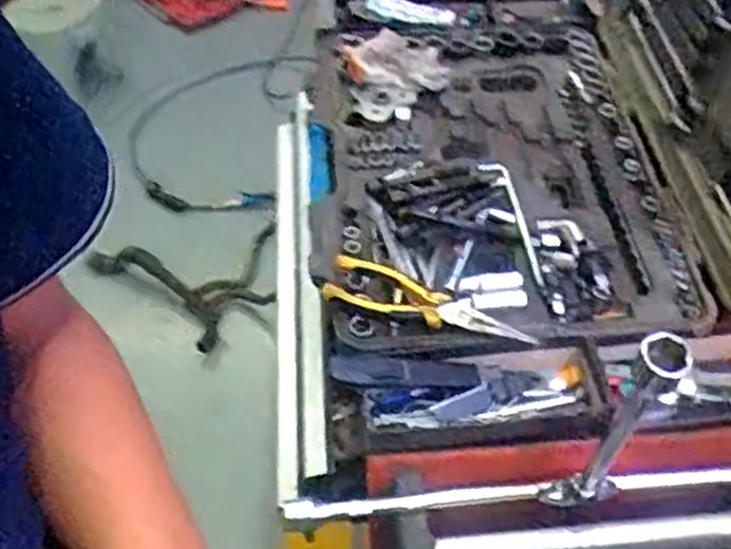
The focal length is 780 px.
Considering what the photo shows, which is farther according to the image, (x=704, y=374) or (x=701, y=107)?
(x=701, y=107)

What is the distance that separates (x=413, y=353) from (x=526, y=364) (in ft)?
0.340

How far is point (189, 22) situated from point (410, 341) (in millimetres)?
2204

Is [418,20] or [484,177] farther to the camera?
[418,20]

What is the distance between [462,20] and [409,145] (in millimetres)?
269

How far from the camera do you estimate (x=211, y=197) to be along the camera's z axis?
217.6 centimetres

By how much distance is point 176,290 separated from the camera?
1937 millimetres

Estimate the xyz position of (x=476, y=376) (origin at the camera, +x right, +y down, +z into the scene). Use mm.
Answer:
(98, 90, 684)

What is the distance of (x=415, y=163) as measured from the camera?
840 mm

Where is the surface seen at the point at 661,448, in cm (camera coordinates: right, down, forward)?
(25.8, 15.2, 66.6)

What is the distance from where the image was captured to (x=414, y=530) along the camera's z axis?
2.093 ft

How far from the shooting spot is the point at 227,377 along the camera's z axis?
1828 millimetres

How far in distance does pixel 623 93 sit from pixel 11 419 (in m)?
0.749

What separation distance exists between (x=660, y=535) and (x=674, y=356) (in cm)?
24.2

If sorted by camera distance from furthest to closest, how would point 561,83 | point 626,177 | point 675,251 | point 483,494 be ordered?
1. point 561,83
2. point 626,177
3. point 675,251
4. point 483,494

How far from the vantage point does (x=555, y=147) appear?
884 mm

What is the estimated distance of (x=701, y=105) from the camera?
81.0cm

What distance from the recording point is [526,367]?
69.4 cm

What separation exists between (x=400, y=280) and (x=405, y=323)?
0.039m

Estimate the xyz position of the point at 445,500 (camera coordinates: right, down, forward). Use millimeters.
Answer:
(68, 192, 657)

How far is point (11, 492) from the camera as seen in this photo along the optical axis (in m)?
0.425

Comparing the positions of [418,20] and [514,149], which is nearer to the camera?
[514,149]

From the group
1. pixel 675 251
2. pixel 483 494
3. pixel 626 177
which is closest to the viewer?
pixel 483 494
